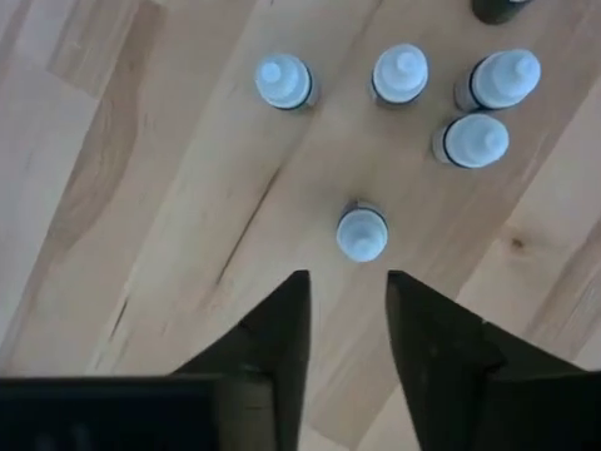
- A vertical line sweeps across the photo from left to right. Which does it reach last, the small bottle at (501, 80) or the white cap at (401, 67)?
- The small bottle
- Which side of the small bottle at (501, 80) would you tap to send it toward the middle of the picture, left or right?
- Right
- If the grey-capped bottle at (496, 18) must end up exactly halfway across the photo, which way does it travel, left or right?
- Left
